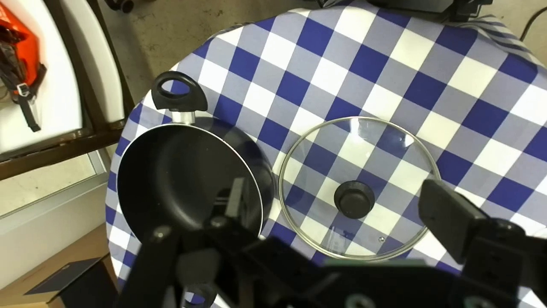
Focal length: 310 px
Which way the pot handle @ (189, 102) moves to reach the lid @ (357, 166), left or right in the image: right.
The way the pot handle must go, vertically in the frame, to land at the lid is down.
